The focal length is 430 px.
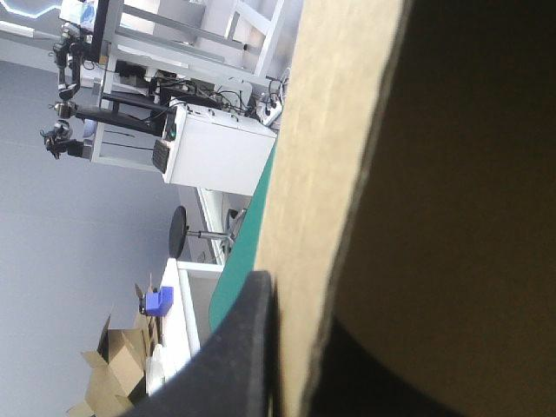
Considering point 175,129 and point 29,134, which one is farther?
point 29,134

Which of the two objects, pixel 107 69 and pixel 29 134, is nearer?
pixel 107 69

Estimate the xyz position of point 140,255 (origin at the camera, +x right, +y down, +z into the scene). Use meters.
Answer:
(-1.059, 0.540, 3.393)

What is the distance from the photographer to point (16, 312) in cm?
263.5

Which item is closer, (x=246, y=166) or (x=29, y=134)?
(x=246, y=166)

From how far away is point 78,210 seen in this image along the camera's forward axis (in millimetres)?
3484

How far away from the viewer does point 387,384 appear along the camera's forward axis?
0.066 meters

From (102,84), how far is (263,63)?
101.2 cm

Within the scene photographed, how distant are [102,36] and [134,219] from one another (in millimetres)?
1668

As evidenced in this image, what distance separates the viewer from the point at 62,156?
155.18 inches

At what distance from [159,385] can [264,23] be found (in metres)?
2.270

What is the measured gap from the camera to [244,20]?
3.514m

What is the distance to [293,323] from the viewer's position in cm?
8.5

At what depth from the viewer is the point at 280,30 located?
273.3cm

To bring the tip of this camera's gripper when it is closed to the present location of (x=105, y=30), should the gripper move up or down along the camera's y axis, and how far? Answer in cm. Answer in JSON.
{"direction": "up", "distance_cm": 92.6}

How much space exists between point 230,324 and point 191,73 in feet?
9.428

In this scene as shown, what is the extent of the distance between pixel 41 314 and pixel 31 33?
2.528 meters

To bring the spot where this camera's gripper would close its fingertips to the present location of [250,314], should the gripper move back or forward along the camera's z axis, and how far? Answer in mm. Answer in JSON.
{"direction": "back", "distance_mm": 29}

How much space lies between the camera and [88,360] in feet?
6.214

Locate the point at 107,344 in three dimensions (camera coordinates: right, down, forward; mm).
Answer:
(-784, 737, 2029)

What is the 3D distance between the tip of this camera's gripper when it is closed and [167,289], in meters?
1.923

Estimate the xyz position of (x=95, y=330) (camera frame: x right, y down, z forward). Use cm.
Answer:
(-113.5, 91.1, 275.2)

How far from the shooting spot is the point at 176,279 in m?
1.959

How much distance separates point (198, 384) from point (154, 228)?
12.404ft

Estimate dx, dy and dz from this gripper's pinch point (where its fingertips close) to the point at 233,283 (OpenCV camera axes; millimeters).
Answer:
(-65, 115, 531)
